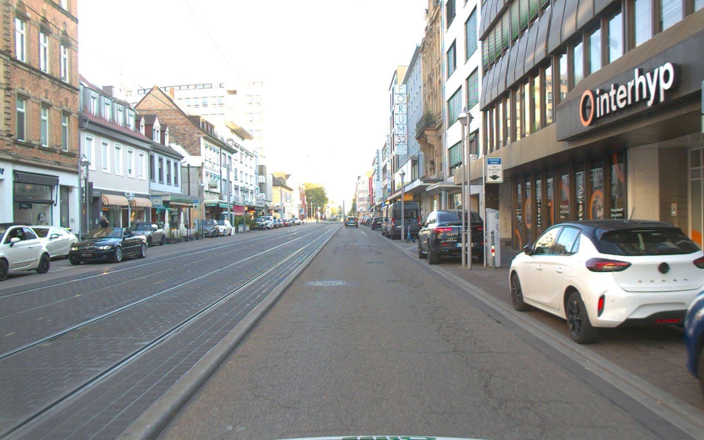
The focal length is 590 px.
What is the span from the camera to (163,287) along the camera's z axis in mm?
12961

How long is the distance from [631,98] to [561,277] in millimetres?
4378

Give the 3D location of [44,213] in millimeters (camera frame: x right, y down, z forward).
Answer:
(-17145, -137, 32412)

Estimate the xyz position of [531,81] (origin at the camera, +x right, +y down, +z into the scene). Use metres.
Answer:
(6.56, -4.85, 22.41)

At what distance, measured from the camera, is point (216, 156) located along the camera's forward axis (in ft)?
238

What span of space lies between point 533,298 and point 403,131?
193ft

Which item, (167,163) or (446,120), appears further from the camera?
(167,163)

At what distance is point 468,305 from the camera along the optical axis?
10537 mm

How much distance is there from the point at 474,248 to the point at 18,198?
26568mm

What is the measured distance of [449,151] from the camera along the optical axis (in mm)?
41023

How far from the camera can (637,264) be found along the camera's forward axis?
22.4 feet

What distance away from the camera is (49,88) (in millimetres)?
32169

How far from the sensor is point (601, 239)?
23.0ft

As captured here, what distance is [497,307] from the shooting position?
10.3 m

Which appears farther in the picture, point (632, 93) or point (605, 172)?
point (605, 172)

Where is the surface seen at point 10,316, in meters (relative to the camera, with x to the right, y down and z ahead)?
(-5.52, 1.52, 9.41)

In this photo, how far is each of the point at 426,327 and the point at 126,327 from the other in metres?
4.15

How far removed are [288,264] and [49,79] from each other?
21333 mm

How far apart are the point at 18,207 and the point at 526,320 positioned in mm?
31958

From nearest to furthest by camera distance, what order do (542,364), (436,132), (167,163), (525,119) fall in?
1. (542,364)
2. (525,119)
3. (436,132)
4. (167,163)

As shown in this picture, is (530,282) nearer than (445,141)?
Yes

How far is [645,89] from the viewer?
998 centimetres

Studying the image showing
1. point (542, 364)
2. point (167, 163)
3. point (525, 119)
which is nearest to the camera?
point (542, 364)
